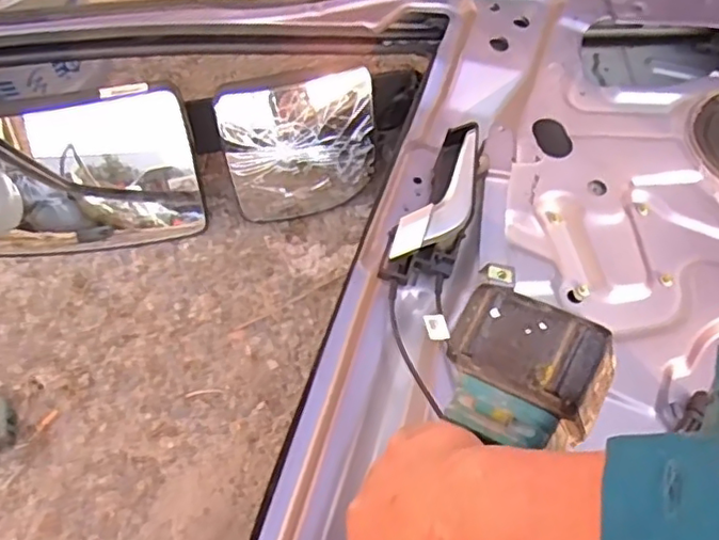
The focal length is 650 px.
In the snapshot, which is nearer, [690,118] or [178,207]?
[690,118]

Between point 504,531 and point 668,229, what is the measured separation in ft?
1.764

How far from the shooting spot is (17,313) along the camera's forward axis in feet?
2.847

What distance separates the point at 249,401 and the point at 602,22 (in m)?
0.660

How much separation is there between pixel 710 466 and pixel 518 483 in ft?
0.238

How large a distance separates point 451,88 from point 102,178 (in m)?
0.916

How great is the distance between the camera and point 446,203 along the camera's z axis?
634 mm

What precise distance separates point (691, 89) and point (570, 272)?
0.326 m

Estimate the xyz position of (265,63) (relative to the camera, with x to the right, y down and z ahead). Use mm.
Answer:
(-156, -342, 1081)

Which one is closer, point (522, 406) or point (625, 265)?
point (522, 406)

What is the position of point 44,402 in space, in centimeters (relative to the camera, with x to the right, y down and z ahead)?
(-38.4, 16.2, 79.4)

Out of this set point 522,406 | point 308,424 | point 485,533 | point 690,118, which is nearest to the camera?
point 485,533

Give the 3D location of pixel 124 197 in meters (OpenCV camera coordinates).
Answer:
(-0.491, -0.150, 1.362)

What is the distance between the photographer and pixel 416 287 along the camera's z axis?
646 millimetres

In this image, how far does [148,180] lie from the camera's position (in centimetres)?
140.8

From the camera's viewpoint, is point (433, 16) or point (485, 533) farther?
point (433, 16)

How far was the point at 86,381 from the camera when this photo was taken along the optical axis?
0.808 metres

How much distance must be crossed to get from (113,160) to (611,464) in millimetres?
1355

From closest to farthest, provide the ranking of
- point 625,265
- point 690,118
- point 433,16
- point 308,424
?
1. point 308,424
2. point 625,265
3. point 690,118
4. point 433,16

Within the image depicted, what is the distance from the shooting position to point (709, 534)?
21.0 cm

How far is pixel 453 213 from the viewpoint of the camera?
63.7 centimetres

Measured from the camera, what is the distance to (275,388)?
789 millimetres

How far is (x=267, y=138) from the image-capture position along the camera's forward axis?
0.841 m
